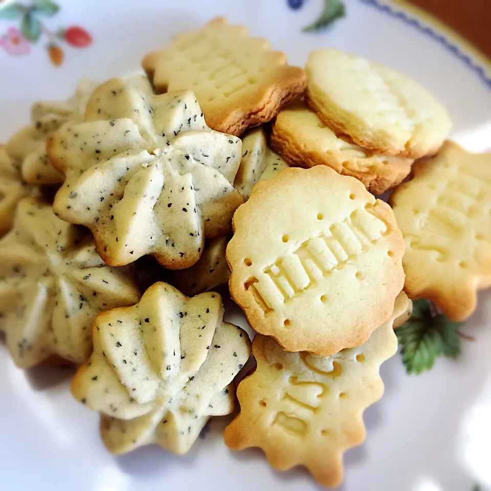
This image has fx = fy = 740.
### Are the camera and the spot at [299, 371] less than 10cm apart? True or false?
False.

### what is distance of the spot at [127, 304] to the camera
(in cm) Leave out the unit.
20.0

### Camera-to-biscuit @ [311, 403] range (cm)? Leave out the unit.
19.6

